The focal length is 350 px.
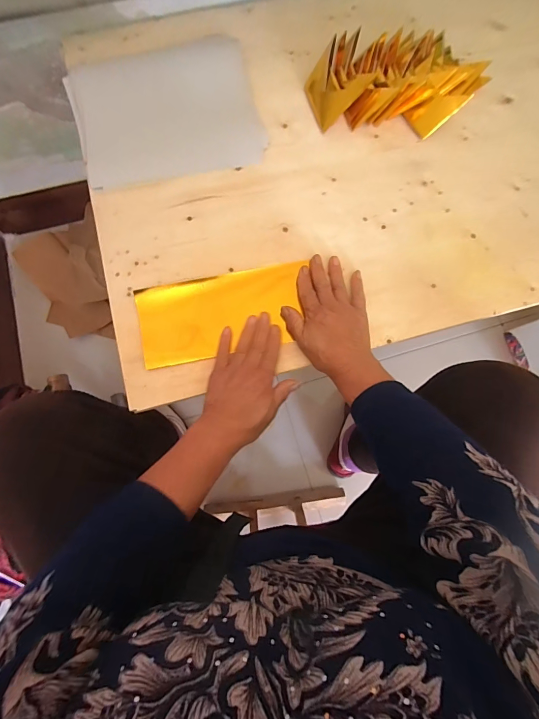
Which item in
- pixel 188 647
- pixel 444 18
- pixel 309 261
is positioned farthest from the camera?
pixel 444 18

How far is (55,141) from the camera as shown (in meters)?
0.77

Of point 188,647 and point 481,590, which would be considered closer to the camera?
point 188,647

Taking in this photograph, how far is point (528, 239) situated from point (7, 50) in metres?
0.91

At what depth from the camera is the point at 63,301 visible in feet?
2.86

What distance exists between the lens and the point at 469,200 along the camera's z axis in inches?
20.32

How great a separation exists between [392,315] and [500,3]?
614mm

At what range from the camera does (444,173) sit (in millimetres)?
527

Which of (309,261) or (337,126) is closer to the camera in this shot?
(309,261)

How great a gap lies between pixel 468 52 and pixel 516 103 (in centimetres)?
12.6

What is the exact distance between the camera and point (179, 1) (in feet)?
1.92

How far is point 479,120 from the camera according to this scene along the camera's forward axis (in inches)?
21.85

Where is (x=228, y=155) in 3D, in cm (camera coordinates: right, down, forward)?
(-6.2, -30.8, 52.5)

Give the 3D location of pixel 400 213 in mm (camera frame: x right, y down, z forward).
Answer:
(190, -212, 505)

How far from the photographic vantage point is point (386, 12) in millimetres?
598

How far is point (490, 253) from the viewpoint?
0.50 metres

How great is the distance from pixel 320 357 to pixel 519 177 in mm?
439

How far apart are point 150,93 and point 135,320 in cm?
35.7

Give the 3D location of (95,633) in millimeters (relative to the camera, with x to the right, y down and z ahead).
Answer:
(-126, 198, 252)

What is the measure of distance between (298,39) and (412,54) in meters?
0.19

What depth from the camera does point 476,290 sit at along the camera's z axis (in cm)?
47.9

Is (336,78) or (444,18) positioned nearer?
(336,78)

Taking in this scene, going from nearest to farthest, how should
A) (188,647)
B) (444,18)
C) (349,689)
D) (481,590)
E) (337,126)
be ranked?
(349,689), (188,647), (481,590), (337,126), (444,18)
